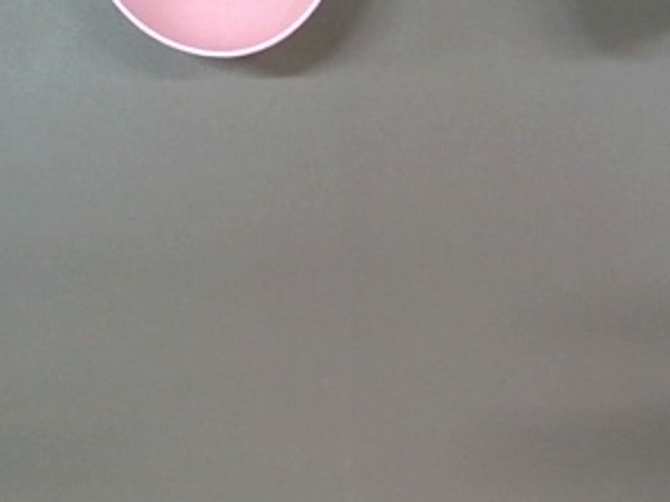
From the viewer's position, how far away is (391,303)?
0.555 m

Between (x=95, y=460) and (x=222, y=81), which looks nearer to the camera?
(x=222, y=81)

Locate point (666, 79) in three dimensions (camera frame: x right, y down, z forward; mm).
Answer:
(204, -106, 520)

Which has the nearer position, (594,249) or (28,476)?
(594,249)

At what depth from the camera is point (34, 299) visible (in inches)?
22.67

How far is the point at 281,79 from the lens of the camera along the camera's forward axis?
54.2cm

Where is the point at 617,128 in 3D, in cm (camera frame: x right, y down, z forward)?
(17.5, -7.6, 52.7)

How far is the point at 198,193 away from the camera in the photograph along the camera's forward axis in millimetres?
557

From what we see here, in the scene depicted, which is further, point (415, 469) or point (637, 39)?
point (415, 469)

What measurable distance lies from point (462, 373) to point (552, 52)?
0.685 ft

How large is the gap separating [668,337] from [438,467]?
0.574 feet

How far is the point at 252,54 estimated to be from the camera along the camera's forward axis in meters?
0.542

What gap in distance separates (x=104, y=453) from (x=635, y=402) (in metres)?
0.354

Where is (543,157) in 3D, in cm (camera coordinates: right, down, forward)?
(13.0, -5.8, 53.4)

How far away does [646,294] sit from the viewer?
0.540m

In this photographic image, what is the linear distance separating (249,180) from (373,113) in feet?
0.285

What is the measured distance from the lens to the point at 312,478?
57.7 centimetres

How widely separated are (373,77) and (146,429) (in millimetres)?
271

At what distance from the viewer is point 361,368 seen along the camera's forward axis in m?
0.563

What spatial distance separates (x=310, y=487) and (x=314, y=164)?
0.213 meters

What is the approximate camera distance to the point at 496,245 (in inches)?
21.43
